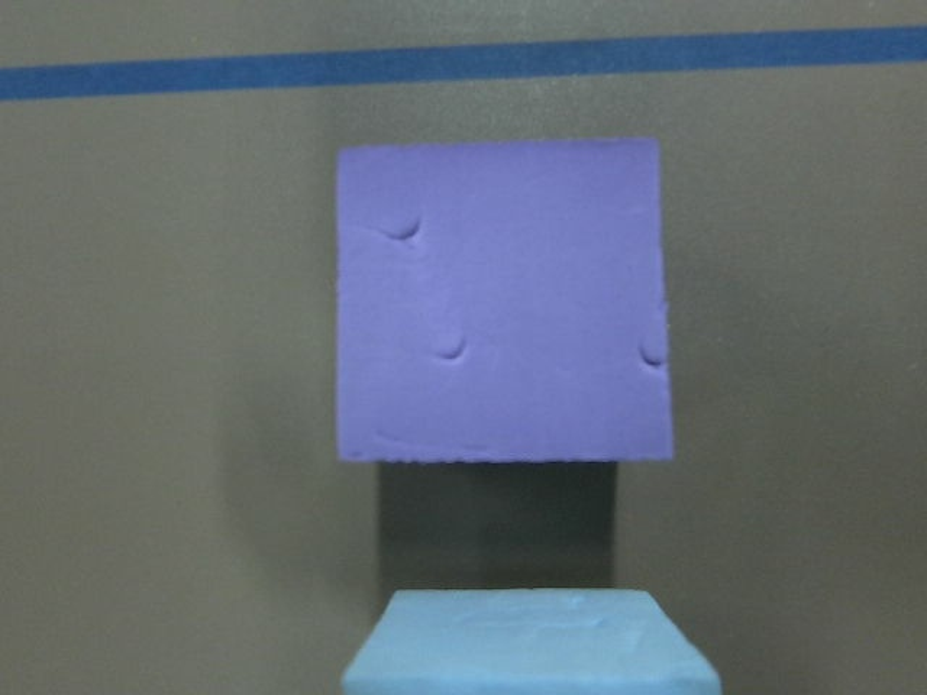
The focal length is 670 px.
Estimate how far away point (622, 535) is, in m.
0.178
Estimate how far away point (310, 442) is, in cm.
18.6
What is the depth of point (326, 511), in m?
0.184
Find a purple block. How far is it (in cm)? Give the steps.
Pixel: (503, 303)
Edges: (339, 307), (663, 298)
Apparent size = √((663 − 339)² + (307 − 298)²) = 324 px
Actual size ≈ 6.0 cm
Distance = focal length × actual size / apparent size = 670 × 6.0 / 324 = 12.4 cm
